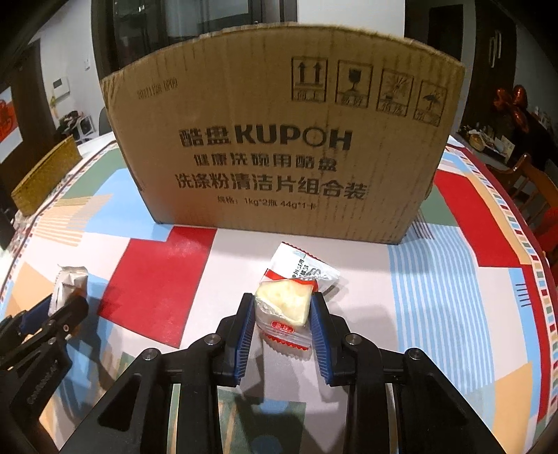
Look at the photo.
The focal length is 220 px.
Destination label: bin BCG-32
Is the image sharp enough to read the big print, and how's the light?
Yes, the large lettering is readable and the scene is evenly lit.
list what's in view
A brown cardboard box, small clear-and-red wrapped packets, a multicoloured patterned tabletop, black gripper fingers, and some chairs in the background.
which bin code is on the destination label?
BCG-32
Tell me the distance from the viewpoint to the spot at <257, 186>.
13.8 cm
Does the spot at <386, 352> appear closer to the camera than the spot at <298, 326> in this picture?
yes
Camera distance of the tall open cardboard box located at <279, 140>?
10.9 cm
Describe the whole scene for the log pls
A black gripper is over a table with a multicoloured geometric pattern, with a small wrapped packet at its fingertips. A large brown cardboard box with black printing stands behind it, and another small packet is off to the left. Chairs and a room are visible in the background.
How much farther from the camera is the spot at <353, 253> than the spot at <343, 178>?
4.0 cm
